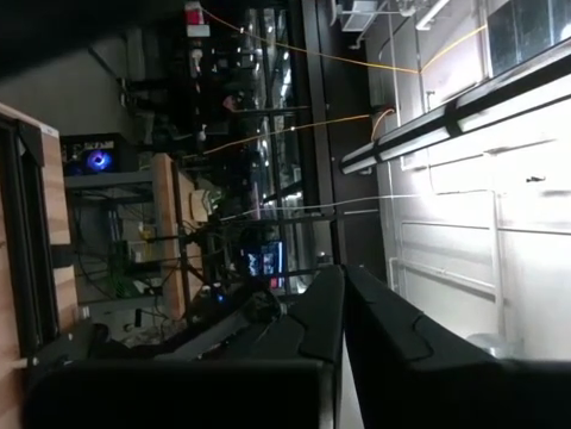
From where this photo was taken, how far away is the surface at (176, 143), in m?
around 4.536 metres
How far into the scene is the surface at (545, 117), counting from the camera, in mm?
around 2216 millimetres
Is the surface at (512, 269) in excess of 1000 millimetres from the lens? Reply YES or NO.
YES
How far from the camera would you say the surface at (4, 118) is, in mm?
around 558 millimetres
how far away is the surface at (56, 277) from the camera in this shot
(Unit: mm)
around 669 millimetres
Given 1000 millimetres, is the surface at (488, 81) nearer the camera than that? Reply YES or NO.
NO
